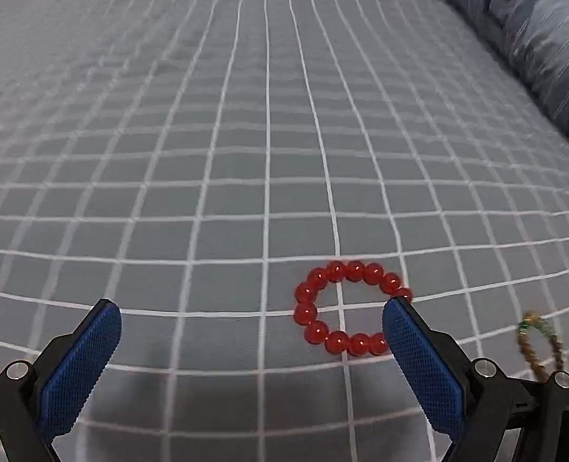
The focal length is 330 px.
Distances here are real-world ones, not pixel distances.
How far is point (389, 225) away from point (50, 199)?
280 millimetres

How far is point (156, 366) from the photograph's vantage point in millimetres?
163

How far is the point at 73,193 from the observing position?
0.230 metres

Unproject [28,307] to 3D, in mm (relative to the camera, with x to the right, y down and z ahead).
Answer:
(-173, 56, 167)

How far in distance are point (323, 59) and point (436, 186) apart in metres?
0.254

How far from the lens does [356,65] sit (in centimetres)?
40.7

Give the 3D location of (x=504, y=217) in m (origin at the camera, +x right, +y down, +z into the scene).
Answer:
(0.213, -0.010, 0.261)

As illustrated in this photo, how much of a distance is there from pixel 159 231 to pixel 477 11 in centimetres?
78.9

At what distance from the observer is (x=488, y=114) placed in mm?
382

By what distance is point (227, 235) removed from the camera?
0.224 meters

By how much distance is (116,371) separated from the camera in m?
0.157

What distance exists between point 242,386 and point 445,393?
0.123 m

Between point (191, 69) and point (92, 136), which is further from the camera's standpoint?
point (191, 69)

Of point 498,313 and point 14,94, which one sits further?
point 14,94

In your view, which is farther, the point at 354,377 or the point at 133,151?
the point at 133,151

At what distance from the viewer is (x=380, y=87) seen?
0.379 m

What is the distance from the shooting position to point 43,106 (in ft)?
1.002

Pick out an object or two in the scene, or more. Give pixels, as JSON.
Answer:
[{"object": "red bead bracelet", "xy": [351, 308]}]
